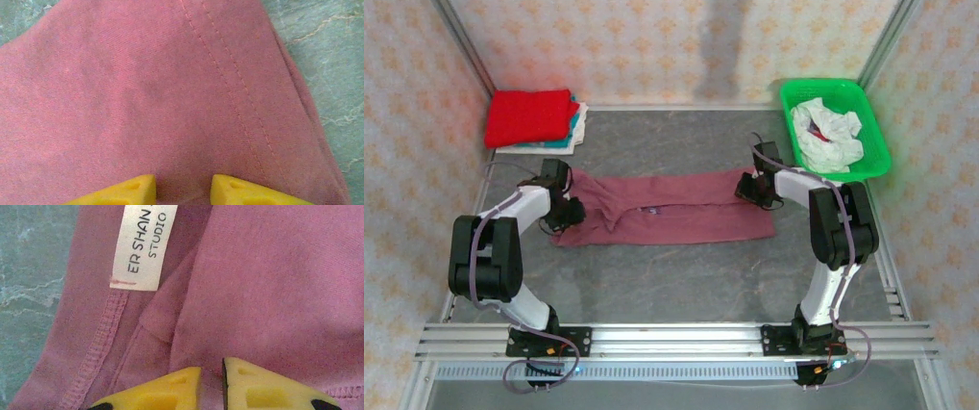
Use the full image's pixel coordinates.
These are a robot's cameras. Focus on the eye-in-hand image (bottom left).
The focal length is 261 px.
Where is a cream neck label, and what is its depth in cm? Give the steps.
Location: (145, 234)
Endpoints: (120, 228), (168, 240)
Span in the image = √((168 - 120)² + (240 - 228)²) = 49 px
Real span ≈ 1.7 cm
Depth = focal length × real span / span in the image = 261 × 1.7 / 49 = 9.1 cm
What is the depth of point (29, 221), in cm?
8.6
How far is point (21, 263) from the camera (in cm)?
8.9
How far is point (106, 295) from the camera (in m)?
0.095
